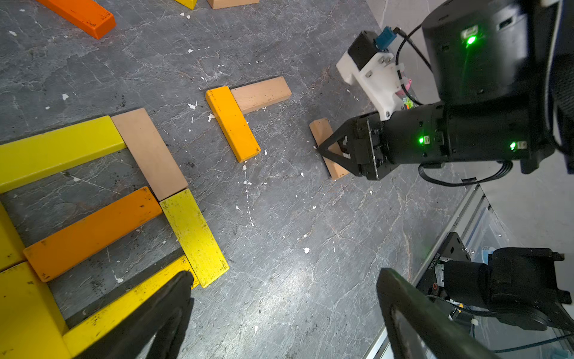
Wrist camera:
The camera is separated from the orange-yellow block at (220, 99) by 25 cm.
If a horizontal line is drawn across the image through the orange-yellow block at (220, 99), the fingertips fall below it.
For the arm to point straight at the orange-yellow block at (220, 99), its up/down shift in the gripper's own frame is 5 cm up.
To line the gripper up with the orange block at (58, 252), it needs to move 18 cm to the left.
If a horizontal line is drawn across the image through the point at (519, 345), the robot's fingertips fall above it.
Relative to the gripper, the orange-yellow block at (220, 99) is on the left.
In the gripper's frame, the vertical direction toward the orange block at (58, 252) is down.
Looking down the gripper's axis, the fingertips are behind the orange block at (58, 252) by 5 cm.
